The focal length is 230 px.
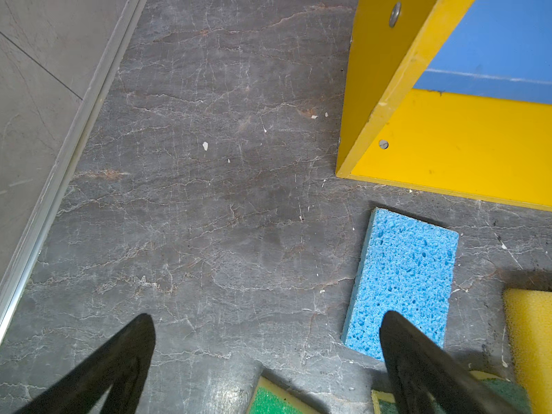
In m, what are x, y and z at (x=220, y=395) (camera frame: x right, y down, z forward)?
(-0.050, 0.157, 0.213)

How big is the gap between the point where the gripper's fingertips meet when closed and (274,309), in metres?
0.14

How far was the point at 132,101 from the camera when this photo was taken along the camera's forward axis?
11.16 inches

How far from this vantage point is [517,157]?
0.24m

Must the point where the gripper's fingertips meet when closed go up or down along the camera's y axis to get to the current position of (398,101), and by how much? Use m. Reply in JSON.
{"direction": "up", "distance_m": 0.102}

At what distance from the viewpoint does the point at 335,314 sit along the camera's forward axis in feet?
0.73

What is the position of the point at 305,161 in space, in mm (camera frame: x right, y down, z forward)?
(33, -48, 256)

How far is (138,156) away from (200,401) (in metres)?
0.24

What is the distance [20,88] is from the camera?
0.27 m

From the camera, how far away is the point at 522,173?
0.765ft

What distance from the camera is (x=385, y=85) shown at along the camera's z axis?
0.403 ft

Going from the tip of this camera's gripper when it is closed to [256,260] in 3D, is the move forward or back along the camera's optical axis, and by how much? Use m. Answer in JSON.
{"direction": "forward", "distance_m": 0.140}

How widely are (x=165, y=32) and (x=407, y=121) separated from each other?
0.33 m

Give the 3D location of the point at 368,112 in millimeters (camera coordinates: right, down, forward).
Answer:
(60, -58, 151)

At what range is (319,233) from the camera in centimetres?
23.9

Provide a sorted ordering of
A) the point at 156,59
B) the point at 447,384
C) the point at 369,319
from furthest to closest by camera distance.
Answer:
the point at 156,59 → the point at 369,319 → the point at 447,384

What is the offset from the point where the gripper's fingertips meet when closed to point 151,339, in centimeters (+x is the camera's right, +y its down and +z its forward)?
(-4.7, 0.4, 0.0)

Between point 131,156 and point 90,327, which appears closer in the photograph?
point 90,327

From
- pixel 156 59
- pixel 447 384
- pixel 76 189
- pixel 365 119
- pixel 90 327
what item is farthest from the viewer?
pixel 156 59

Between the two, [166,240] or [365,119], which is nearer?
[365,119]

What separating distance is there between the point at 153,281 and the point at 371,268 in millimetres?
214

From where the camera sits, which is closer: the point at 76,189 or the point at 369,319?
the point at 369,319

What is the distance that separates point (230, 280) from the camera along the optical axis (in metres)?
0.23

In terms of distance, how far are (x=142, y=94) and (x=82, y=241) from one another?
0.18m

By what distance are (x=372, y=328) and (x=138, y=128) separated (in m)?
0.32

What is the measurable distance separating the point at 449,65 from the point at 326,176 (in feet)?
0.48

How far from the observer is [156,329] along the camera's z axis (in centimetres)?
22.7
